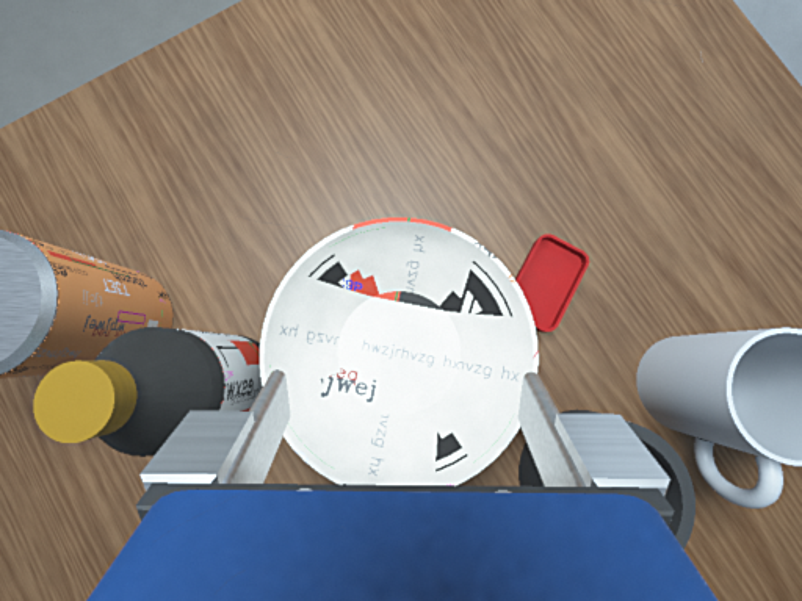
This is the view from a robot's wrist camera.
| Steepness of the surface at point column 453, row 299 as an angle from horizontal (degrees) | 50 |
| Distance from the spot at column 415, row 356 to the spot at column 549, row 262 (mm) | 123 |
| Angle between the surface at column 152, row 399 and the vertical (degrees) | 31 |
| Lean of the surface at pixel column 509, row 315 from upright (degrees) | 32 |
